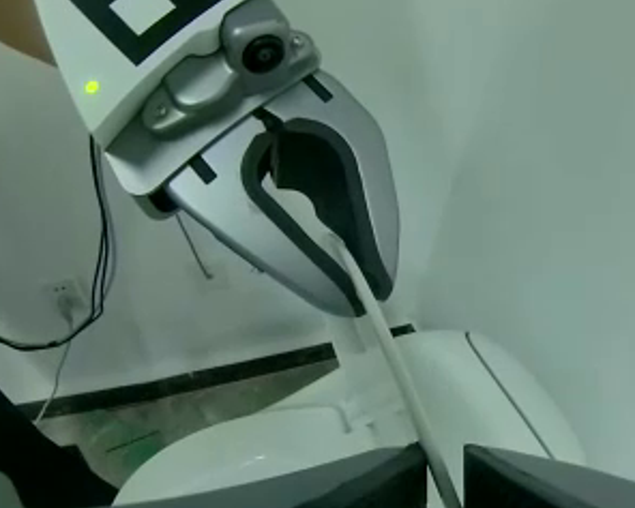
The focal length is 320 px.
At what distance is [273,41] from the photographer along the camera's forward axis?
0.401 ft

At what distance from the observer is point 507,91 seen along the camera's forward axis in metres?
0.58

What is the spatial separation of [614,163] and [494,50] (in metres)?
0.39

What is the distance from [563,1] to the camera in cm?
41.1

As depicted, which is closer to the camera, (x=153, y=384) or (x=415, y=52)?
(x=415, y=52)

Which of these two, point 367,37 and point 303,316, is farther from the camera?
point 303,316

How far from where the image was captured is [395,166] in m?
0.73

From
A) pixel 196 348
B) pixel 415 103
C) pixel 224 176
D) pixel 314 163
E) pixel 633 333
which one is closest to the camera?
pixel 224 176

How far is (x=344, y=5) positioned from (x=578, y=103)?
442mm

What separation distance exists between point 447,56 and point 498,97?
0.15 metres

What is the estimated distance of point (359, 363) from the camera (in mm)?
477

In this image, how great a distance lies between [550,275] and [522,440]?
1.227 ft

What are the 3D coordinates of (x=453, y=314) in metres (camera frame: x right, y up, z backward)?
(0.376, -0.169, -0.848)

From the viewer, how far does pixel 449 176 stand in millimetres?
776

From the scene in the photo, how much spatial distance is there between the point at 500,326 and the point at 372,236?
0.66 m

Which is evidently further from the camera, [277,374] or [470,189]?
[277,374]

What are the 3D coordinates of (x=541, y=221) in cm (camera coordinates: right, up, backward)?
(42.1, 7.4, -52.2)

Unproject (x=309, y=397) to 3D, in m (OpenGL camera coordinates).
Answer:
(-0.022, -0.233, -0.520)

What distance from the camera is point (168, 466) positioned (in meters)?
0.46

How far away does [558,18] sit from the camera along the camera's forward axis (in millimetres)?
427

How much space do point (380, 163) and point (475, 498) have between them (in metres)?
0.15

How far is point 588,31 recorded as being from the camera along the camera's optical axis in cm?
37.1

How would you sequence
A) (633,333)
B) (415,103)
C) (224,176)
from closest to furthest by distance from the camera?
(224,176)
(633,333)
(415,103)
